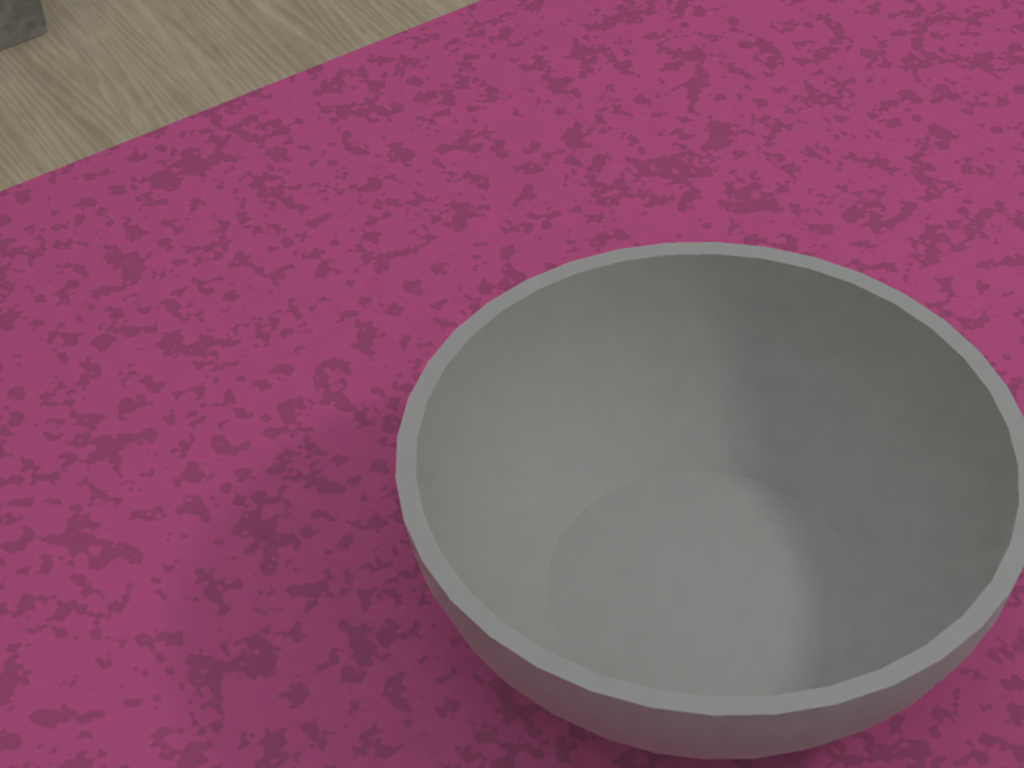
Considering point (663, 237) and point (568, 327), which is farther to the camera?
point (663, 237)

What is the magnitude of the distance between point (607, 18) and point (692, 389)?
129 millimetres

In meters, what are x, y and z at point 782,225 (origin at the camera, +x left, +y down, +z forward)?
(-0.053, -0.031, 0.381)

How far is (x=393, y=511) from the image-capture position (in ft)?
1.083

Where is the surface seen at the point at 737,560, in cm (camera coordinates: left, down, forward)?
(-3.6, 2.9, 31.6)

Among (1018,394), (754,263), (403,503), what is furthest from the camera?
(1018,394)

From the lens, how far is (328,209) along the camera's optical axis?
38.6 centimetres

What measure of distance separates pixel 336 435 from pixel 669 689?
3.15 inches

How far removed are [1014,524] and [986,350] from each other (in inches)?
3.23

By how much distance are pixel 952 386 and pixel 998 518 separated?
0.025 m

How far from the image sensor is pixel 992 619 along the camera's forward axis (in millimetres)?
272

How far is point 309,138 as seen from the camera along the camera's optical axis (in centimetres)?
40.3

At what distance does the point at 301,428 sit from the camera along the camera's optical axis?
0.344m

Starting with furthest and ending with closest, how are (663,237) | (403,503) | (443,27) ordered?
1. (443,27)
2. (663,237)
3. (403,503)

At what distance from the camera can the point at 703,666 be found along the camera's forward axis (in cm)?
30.1

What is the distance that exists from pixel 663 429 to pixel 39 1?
1.619 m

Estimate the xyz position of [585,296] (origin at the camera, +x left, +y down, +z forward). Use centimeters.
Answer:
(-1.2, -1.4, 32.2)

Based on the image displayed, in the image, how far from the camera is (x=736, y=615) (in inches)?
12.14

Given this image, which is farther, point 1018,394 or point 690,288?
point 1018,394

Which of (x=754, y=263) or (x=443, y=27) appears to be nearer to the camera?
(x=754, y=263)

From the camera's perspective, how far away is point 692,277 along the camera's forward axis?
32.4 centimetres

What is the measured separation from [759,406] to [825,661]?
4.8 centimetres

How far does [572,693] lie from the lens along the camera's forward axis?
26.3 centimetres
